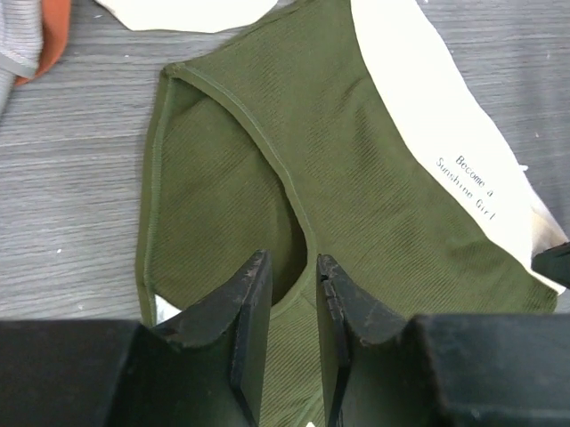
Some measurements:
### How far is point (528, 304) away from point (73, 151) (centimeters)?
30.2 cm.

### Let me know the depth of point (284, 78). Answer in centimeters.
21.6 cm.

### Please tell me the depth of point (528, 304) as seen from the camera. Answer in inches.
10.4 in.

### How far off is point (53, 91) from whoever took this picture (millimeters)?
188 mm.

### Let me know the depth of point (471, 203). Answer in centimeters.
24.4 cm.

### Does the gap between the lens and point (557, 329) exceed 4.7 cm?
No.

